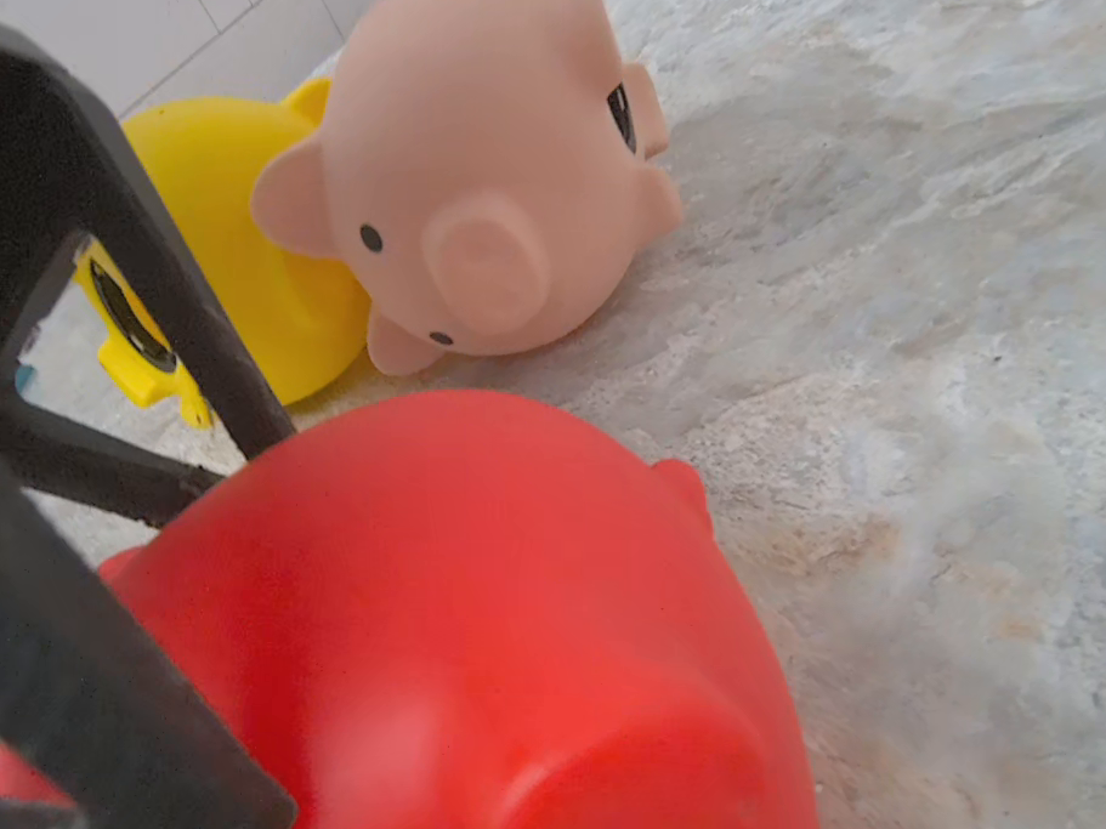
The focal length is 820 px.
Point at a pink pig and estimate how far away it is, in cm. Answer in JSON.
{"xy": [466, 180], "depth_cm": 21.9}
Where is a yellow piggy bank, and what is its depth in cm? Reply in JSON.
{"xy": [208, 145], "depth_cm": 26.4}
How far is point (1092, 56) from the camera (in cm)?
24.4
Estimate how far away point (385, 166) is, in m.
0.22
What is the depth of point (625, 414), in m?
0.24
